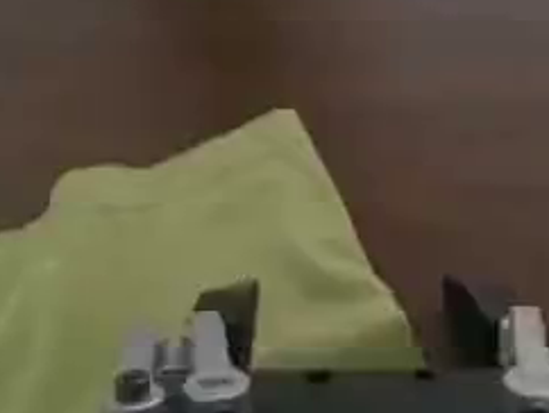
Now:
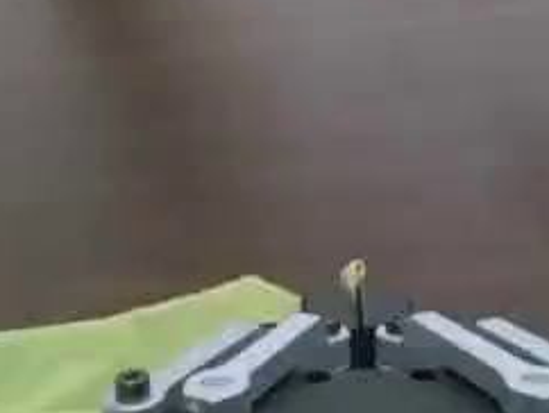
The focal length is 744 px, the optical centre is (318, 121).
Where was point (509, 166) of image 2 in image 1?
out of view
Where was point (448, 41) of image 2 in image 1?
out of view
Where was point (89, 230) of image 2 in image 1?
out of view
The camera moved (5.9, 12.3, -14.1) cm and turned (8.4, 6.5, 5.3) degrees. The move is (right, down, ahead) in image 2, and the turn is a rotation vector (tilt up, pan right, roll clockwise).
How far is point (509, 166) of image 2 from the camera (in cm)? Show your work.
In image 1: out of view, so can't triangulate
Depth by eye ≈ 26.7 cm
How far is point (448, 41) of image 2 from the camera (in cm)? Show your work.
In image 1: out of view, so can't triangulate
Depth by eye ≈ 33.3 cm
